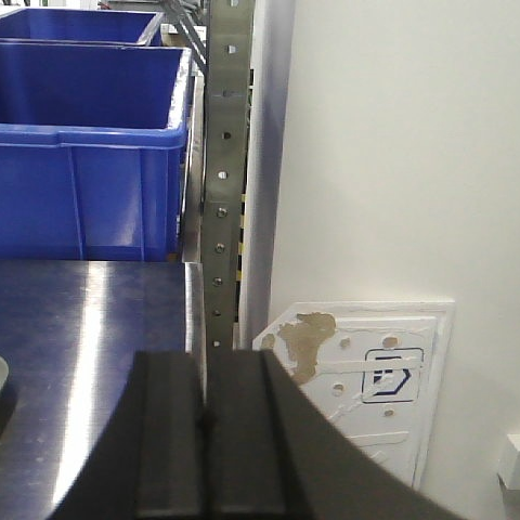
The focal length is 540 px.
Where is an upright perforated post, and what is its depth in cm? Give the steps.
Pixel: (223, 164)
Edge pixels: (204, 174), (245, 176)
Span in the image = √((245 - 204)² + (176 - 174)²) = 41 px
True span ≈ 5.4 cm
Distance from the camera = focal length · true span / span in the image = 540 · 5.4 / 41 = 71.1 cm
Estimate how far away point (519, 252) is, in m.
0.798
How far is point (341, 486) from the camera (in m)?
0.070
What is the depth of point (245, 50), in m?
0.624
